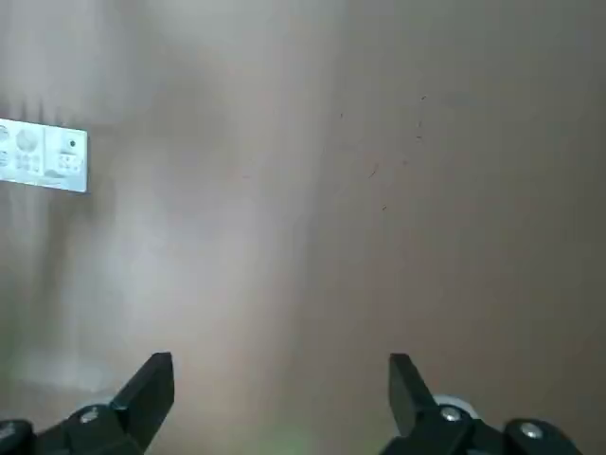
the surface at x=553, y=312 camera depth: 583 millimetres
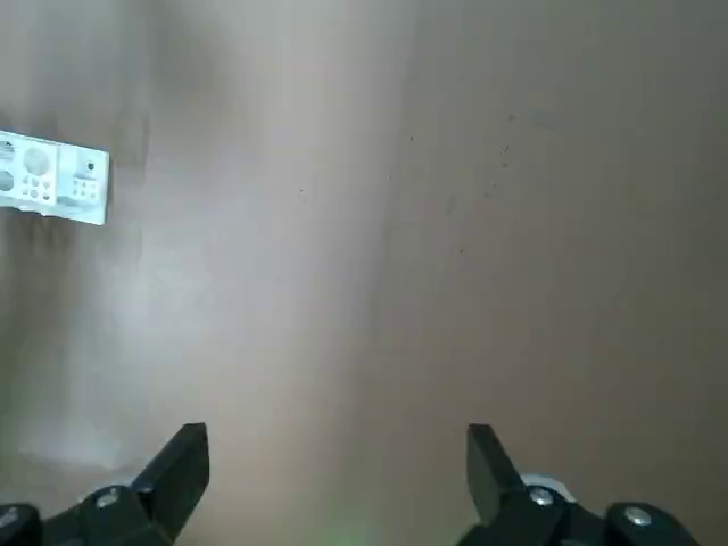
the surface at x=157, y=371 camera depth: 643 millimetres
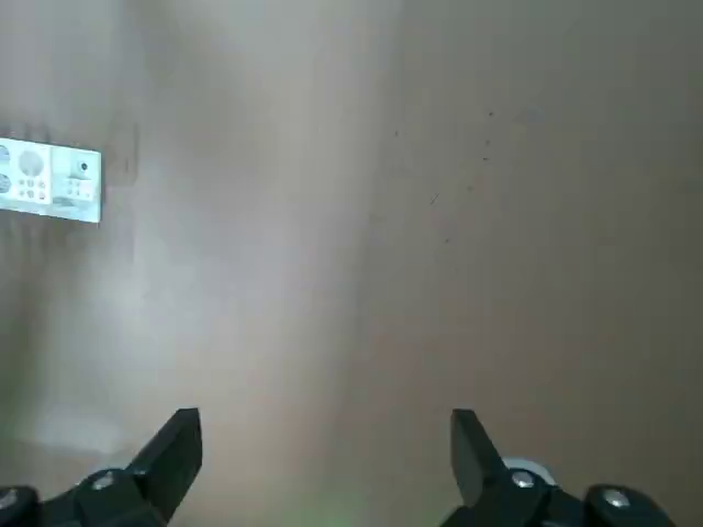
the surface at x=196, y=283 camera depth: 613 millimetres
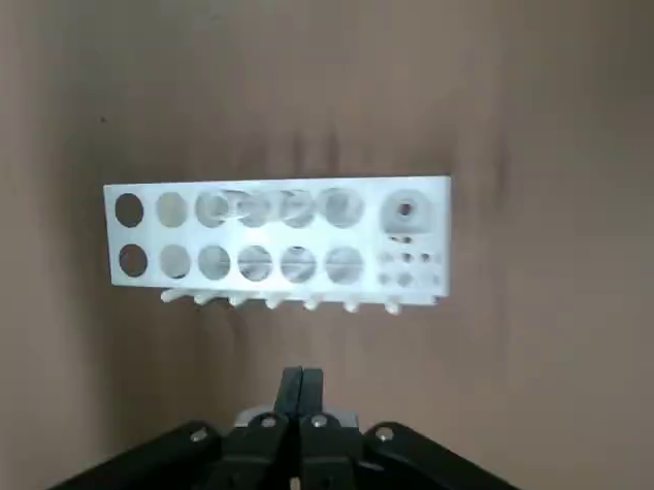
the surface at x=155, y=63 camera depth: 348 millimetres
